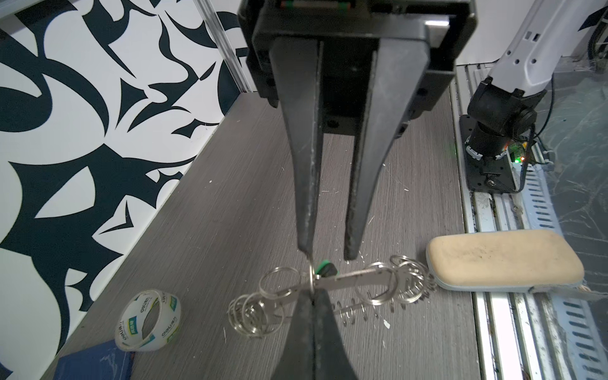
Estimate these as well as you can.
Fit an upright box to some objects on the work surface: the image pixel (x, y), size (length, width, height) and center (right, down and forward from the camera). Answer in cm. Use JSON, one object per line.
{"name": "white tape roll", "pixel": [129, 337], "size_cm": [9.8, 8.4, 5.1], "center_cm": [-27.5, 21.8, 40.2]}

